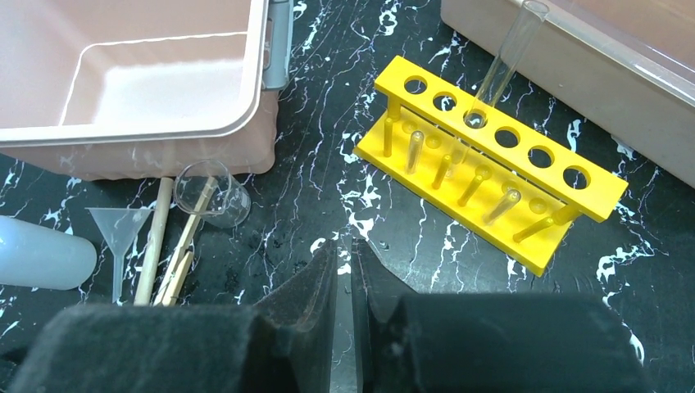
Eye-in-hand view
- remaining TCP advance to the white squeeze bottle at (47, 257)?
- 3.8 inches forward.
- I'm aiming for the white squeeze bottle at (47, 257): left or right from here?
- Left, no doubt.
